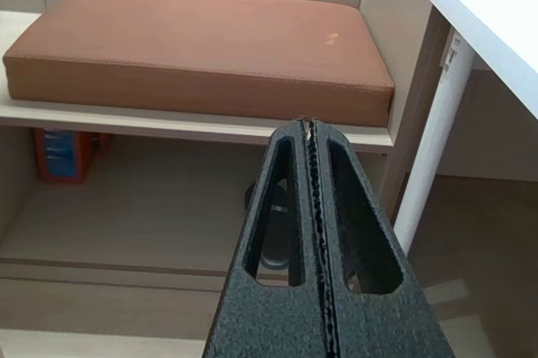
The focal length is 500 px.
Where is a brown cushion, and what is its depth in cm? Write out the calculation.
Pixel: (197, 47)
Edges: (19, 37), (384, 65)
Size in the image = sqrt((384 - 19)^2 + (65 - 37)^2) = 366 px
Actual size: about 68.2 cm
Distance = focal length * actual size / size in the image = 500 * 68.2 / 366 = 93.2 cm
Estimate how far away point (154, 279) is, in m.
1.121
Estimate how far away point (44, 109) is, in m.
0.890
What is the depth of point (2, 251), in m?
1.095
